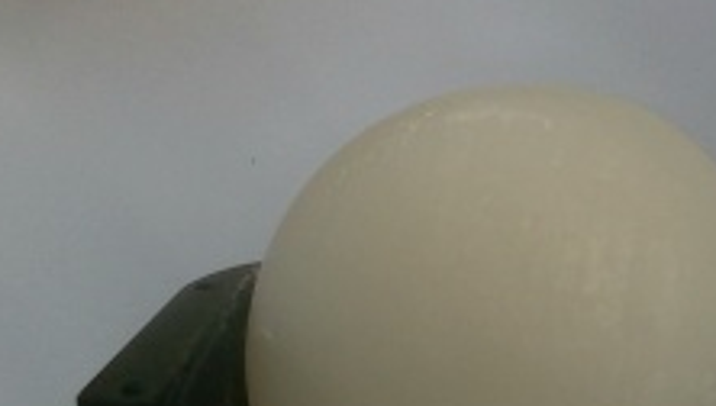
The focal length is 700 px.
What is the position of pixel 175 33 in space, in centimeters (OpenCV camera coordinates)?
(-3.2, -3.0, 13.6)

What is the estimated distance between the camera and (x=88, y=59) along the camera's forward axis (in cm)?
13.9

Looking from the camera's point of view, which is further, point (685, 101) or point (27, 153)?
point (27, 153)

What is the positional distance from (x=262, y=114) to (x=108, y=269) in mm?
37

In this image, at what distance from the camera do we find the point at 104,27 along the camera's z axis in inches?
5.51

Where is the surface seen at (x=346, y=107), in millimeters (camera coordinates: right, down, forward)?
(-1, -16, 125)

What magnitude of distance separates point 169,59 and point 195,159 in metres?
0.020

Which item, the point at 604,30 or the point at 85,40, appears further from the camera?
the point at 85,40

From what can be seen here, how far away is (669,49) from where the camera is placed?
11.6 centimetres

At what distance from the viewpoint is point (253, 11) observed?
0.442 feet

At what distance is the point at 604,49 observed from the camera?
0.390ft

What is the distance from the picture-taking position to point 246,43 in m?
0.133

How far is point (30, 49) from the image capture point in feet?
0.465

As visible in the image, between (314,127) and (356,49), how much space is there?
0.053 ft

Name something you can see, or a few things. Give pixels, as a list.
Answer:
- cream-white ball (520, 356)

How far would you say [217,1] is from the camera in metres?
0.137
